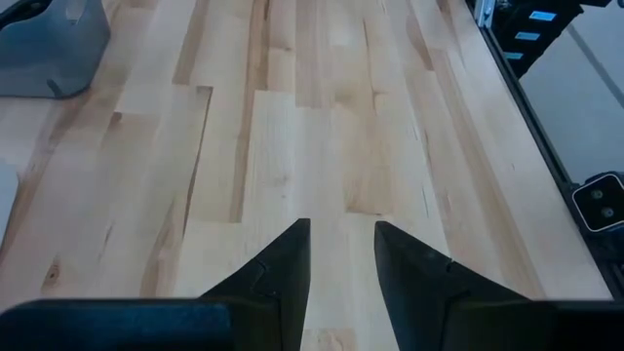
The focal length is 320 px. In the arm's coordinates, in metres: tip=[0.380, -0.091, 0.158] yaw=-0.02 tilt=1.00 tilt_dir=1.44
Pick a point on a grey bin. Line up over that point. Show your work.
Grey bin: pixel (53, 43)
Where the gripper would land: (297, 326)
Error right in the image: about -0.222 m
Error up in the image: about 0.201 m
Image right, in the arm's axes = (cos(yaw), sin(yaw)) = (cos(-0.02), sin(-0.02)) = (1.000, -0.020)
Image up, in the arm's axes = (-sin(yaw), cos(yaw)) = (0.020, 1.000)
Move = error right * image right + error up * image up = -0.222 * (1.000, -0.020) + 0.201 * (0.020, 1.000) = (-0.218, 0.205) m
Goal = tip + move = (0.380, -0.091) + (-0.218, 0.205) = (0.162, 0.114) m
Length of the move = sqrt((-0.218)^2 + 0.205^2) = 0.299 m
Lined up before the move (within 0.02 m)? 0.299 >= 0.02, so no
